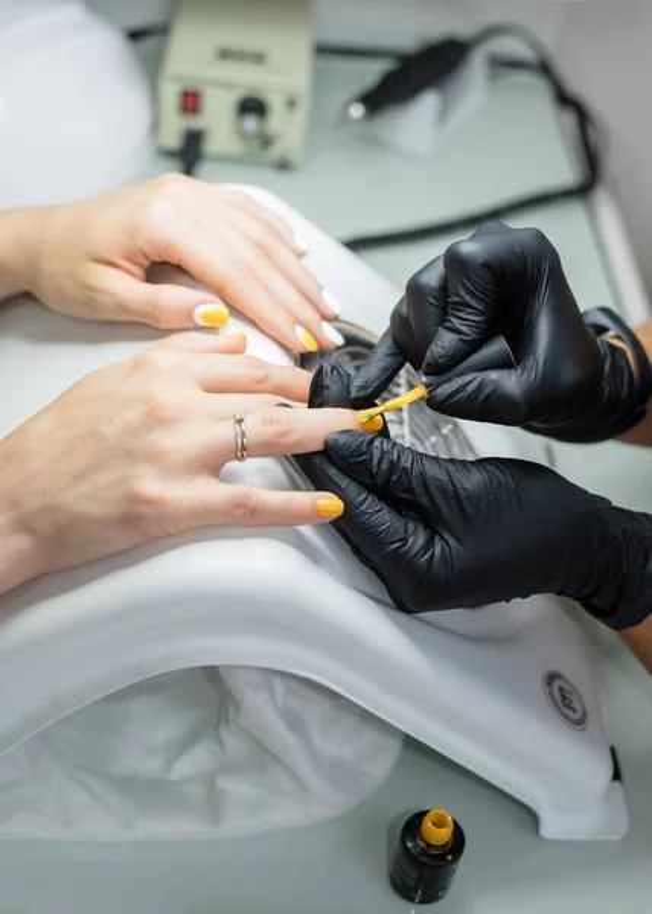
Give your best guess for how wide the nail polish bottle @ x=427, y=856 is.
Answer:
About 3.1 cm.
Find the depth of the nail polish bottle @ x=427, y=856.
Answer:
About 73.2 cm.
